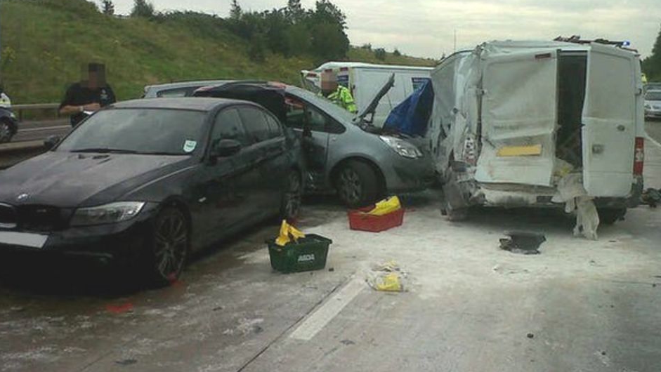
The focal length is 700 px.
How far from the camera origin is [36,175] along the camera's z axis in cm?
567

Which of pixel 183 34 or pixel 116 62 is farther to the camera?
pixel 183 34

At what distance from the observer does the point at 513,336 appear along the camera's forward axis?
4.70 meters

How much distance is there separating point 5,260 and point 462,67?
5497 millimetres

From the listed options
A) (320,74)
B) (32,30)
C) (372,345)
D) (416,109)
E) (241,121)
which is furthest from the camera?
(32,30)

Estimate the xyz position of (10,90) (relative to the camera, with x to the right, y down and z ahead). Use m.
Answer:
(-15.02, -4.47, 32.87)

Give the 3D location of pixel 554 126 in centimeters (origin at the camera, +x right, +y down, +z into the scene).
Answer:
(243, -64, 764)

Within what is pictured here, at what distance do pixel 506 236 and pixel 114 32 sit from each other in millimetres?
43528

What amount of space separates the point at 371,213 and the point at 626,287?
2.96 meters

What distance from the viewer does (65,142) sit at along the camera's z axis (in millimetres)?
6677

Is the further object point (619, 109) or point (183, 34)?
point (183, 34)

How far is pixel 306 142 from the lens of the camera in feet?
30.8

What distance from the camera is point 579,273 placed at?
631 centimetres

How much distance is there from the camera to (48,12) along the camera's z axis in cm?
4443

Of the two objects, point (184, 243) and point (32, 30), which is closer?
point (184, 243)

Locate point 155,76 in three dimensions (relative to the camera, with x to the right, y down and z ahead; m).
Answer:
(-10.64, -6.69, 42.62)

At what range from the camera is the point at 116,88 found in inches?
1460

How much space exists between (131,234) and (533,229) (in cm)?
491

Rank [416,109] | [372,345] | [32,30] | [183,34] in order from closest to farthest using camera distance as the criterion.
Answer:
[372,345] → [416,109] → [32,30] → [183,34]

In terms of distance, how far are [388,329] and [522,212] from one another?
503 cm

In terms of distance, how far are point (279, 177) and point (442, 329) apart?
141 inches

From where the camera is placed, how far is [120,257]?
5180 mm

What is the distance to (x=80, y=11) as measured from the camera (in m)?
47.9
